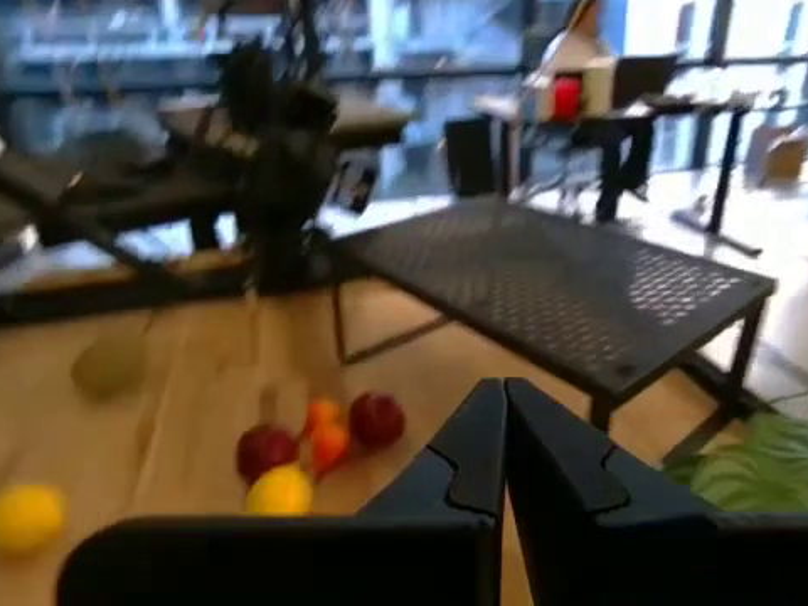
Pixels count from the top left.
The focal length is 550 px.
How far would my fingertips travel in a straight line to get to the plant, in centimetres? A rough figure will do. 20
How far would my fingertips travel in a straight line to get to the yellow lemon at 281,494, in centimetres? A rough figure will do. 31
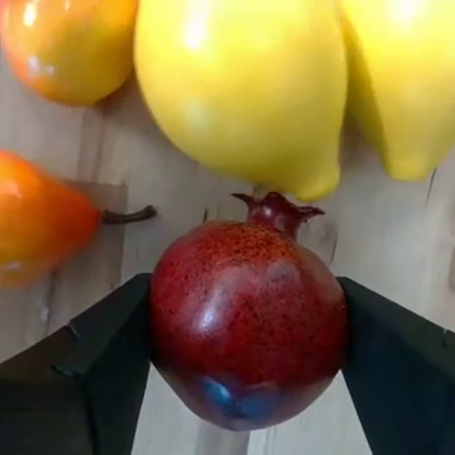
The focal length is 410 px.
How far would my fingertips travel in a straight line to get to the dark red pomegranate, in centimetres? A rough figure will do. 3
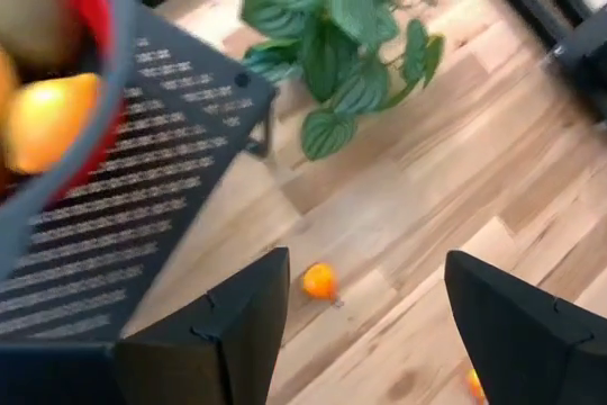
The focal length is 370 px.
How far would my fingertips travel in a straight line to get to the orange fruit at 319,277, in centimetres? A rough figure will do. 24
